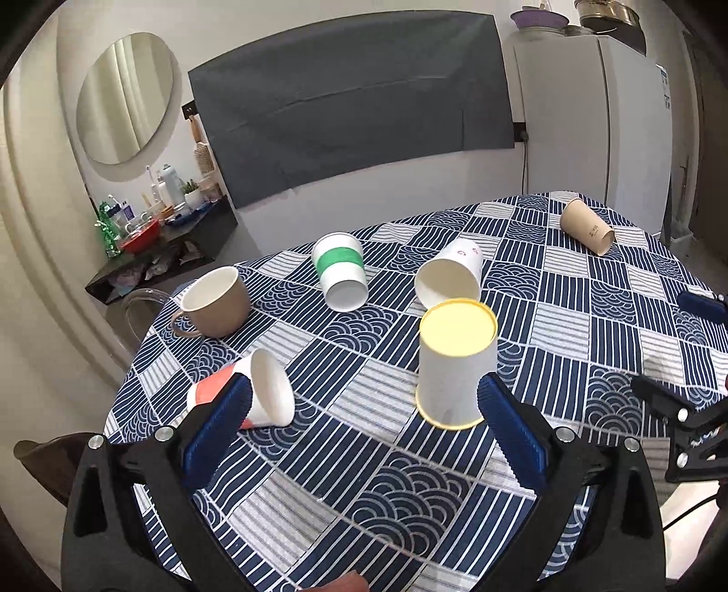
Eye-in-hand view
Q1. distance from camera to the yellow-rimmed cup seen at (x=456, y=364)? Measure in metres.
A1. 0.166 metres

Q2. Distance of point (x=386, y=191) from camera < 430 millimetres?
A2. No

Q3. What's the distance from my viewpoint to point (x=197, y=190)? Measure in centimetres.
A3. 86.6 centimetres

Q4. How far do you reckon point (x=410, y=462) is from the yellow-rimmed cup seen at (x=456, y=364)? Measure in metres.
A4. 0.096 metres

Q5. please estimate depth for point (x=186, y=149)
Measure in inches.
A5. 31.3 inches

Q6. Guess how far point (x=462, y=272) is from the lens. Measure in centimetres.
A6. 27.4 centimetres

